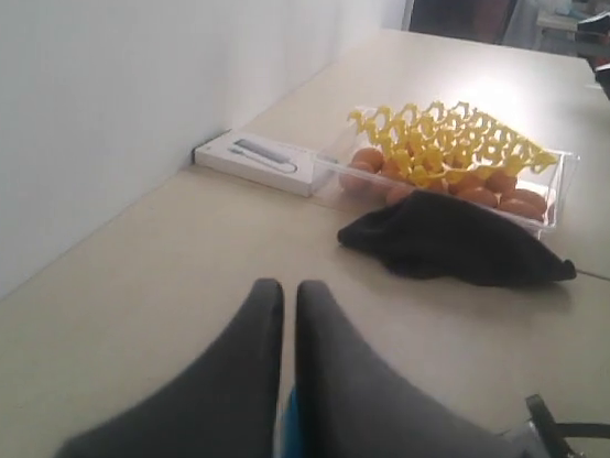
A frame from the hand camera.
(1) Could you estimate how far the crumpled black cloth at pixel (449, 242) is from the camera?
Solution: About 66.3 centimeters.
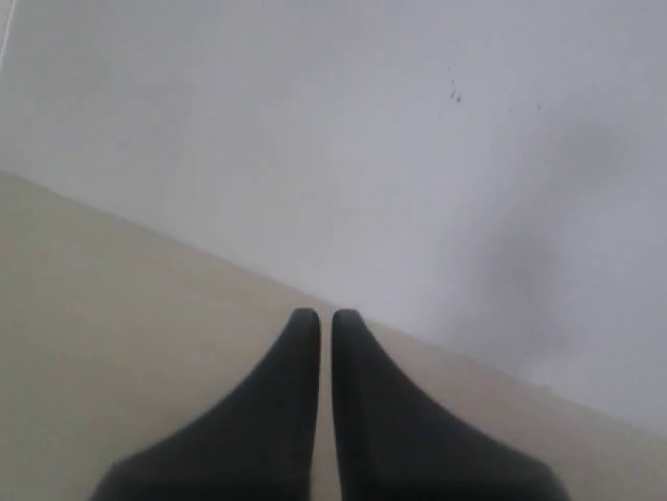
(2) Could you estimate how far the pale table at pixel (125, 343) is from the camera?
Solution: About 48.5 centimeters.
